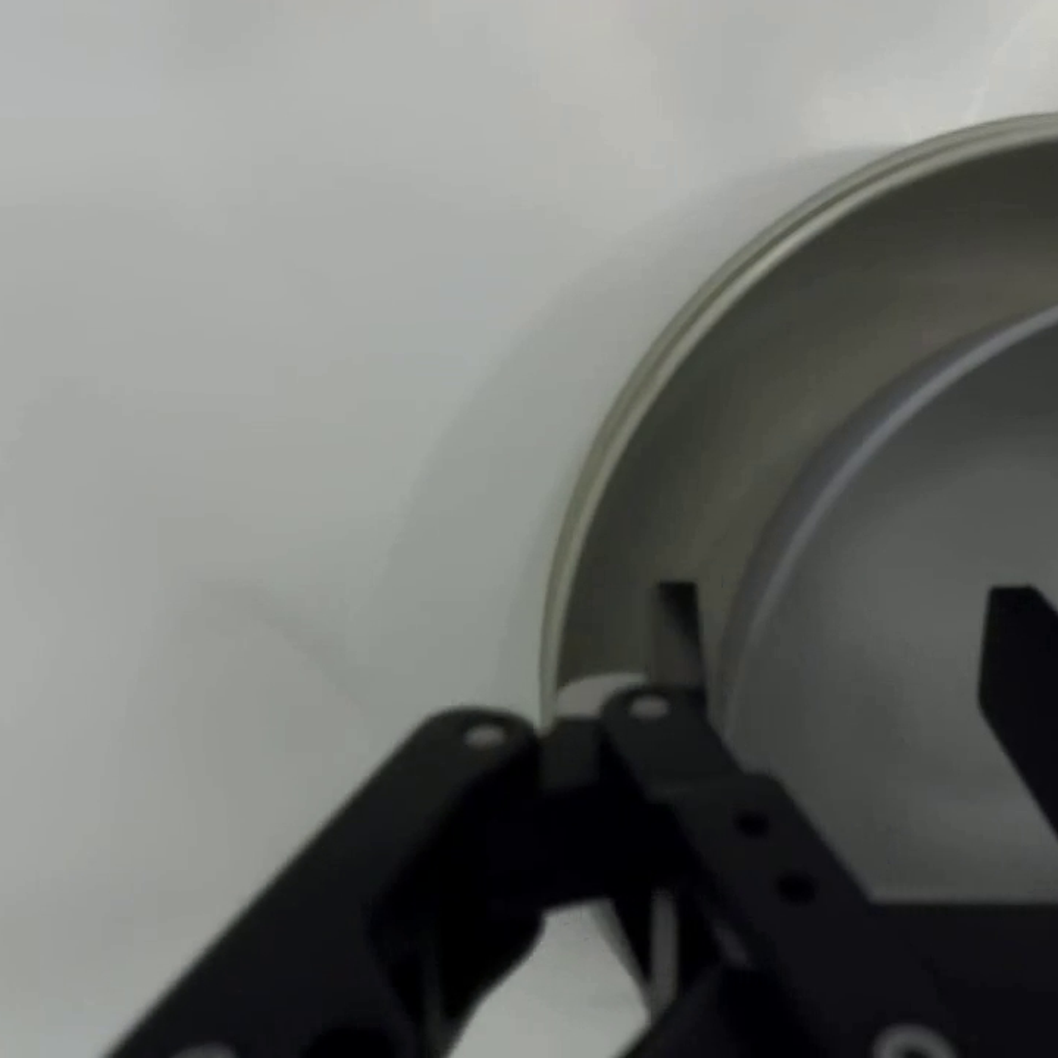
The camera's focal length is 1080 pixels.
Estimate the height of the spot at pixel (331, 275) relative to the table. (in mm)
Approx. 0 mm
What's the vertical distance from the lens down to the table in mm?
Approx. 249 mm
